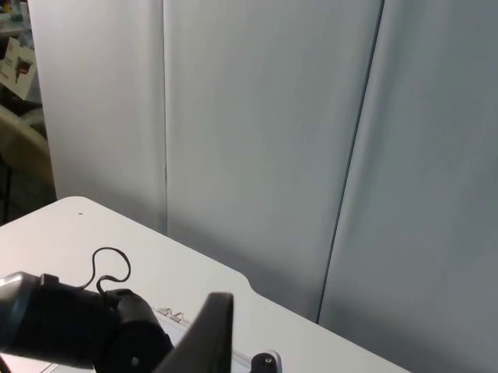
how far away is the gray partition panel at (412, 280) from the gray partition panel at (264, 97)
37.3 centimeters.
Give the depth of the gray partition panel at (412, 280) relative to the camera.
74.3 centimeters.
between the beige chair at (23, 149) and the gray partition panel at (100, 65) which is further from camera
The beige chair.
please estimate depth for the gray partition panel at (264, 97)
76.5 centimeters.
